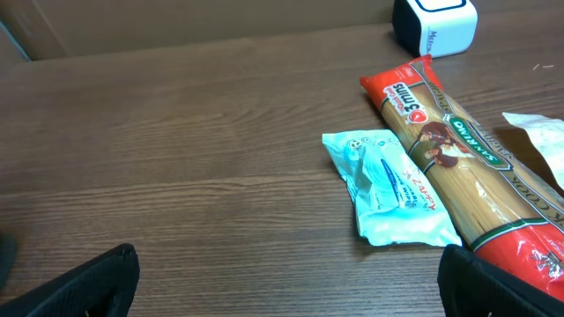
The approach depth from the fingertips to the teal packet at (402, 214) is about 120 mm.
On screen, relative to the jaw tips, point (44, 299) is lower.
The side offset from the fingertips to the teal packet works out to 98 mm to the right.
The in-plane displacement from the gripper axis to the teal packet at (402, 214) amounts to 98 mm to the right and 71 mm down.
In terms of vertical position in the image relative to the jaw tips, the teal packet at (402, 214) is further up.
